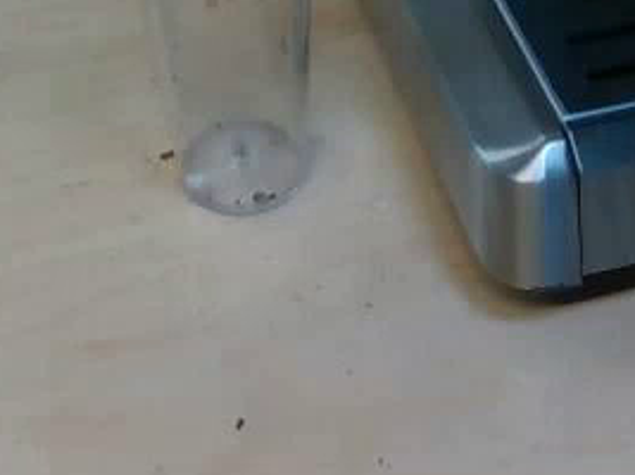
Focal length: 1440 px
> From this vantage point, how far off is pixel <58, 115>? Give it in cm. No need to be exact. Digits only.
47
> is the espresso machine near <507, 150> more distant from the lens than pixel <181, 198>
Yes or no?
No
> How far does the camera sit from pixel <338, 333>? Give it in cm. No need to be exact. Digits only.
41
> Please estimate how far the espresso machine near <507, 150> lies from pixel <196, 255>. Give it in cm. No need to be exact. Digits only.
10
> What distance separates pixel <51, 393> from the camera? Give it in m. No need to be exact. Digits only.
0.40
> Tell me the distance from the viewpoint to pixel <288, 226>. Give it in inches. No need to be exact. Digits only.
17
